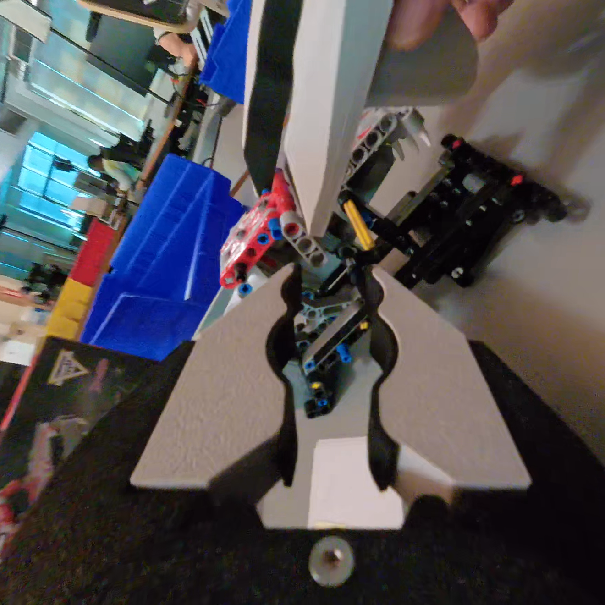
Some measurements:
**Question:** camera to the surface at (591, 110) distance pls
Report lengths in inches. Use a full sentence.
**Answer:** Looking through the camera, the surface at (591, 110) is about 5.7 in away.

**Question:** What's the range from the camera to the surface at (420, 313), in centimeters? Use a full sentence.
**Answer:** From the lens, the surface at (420, 313) is about 10.3 cm away.

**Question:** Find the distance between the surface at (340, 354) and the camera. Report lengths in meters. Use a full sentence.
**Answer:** In this image, the depth of the surface at (340, 354) is roughly 0.184 m.

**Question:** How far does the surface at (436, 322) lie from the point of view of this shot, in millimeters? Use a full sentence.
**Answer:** The surface at (436, 322) lies at roughly 99 mm from the camera.

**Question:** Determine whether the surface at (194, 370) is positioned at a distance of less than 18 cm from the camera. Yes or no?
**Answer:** Yes

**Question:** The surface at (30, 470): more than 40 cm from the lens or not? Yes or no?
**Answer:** No

